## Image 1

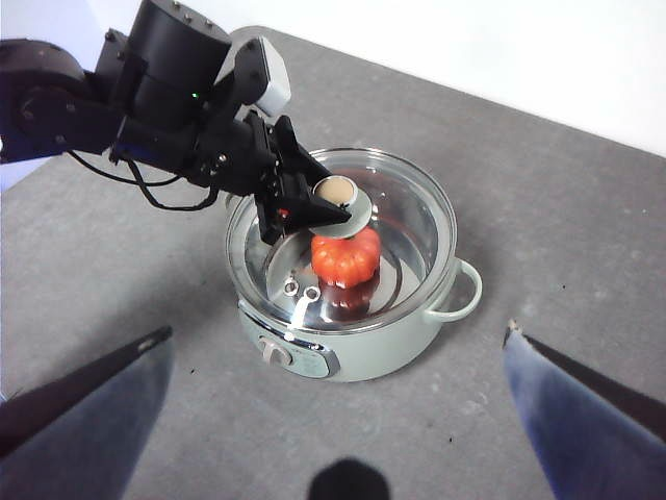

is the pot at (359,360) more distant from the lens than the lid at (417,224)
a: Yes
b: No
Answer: b
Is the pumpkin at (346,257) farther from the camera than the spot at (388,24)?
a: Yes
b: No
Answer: b
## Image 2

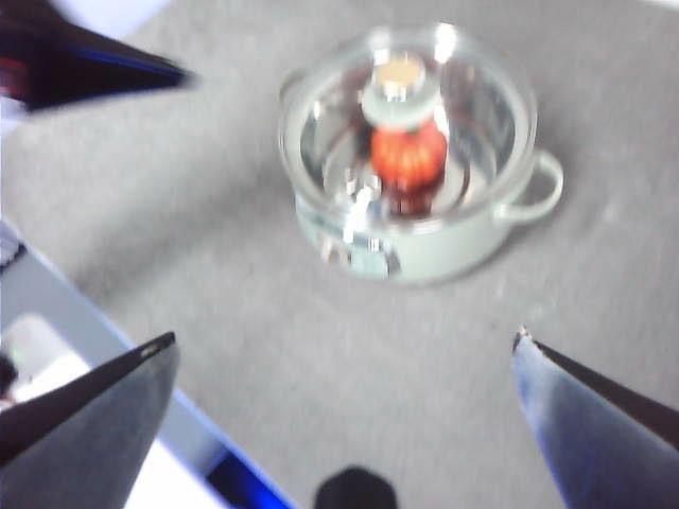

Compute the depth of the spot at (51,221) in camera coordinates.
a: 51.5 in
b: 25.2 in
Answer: b
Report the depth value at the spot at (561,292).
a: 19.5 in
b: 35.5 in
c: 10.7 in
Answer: a
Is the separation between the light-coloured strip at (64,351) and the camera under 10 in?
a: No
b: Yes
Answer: a
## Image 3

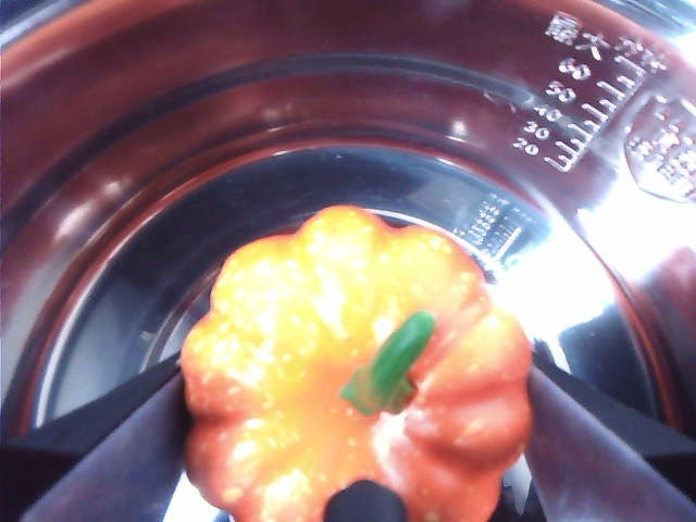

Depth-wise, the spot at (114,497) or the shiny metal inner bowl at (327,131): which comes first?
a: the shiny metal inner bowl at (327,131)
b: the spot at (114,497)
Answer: b
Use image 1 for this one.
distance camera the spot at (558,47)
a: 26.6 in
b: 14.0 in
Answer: a
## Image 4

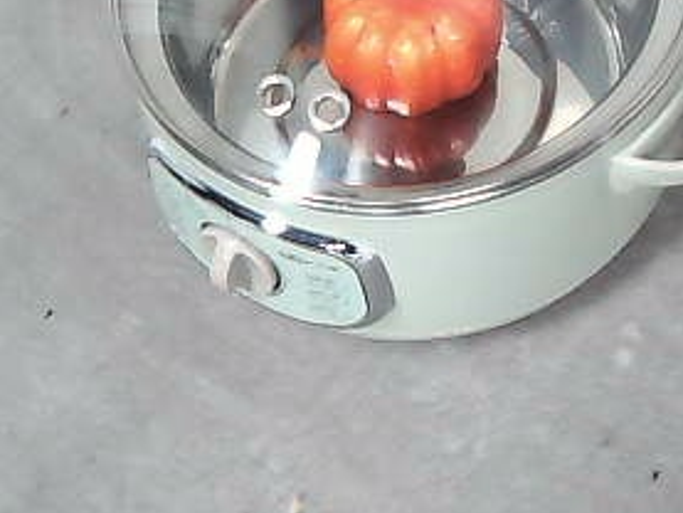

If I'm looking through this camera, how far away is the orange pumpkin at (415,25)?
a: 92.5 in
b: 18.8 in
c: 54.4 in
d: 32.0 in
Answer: b
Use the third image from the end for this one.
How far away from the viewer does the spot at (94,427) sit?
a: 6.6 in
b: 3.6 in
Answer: b
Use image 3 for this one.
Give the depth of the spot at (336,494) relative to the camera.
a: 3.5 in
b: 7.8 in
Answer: a
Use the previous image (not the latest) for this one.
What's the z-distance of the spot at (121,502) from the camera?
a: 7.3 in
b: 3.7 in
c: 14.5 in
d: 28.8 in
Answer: b
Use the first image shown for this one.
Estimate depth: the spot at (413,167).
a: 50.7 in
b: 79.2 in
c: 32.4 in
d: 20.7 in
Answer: d
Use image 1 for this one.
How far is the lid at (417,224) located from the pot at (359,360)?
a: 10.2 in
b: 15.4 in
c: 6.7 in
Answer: c
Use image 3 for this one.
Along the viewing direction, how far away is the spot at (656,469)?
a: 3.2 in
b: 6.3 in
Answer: a
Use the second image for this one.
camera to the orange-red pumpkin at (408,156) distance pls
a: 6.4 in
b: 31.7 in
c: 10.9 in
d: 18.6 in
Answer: d
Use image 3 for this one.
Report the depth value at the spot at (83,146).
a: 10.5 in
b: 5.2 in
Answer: b
